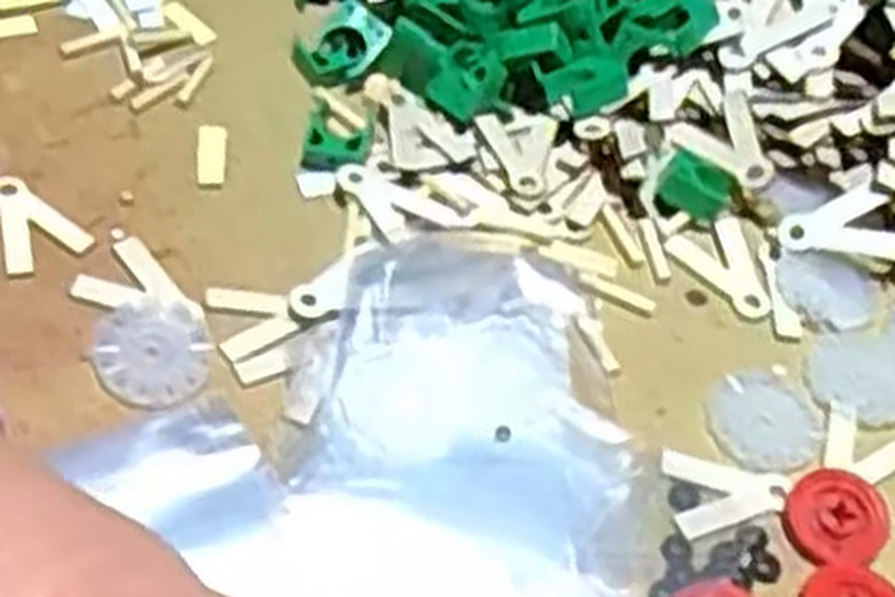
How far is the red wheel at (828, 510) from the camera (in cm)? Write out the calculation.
Opposite edges: (780, 516), (889, 516)
True size ≈ 3.6 cm
Size in the image = 889 − 780 = 109 px
Focal length ≈ 1320 px
Depth = focal length × true size ÷ size in the image = 1320 × 3.6 ÷ 109 = 43.6 cm
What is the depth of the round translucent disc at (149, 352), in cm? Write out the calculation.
Opposite edges: (89, 351), (209, 351)
True size ≈ 4.0 cm
Size in the image = 209 − 89 = 120 px
Depth = focal length × true size ÷ size in the image = 1320 × 4.0 ÷ 120 = 44.0 cm
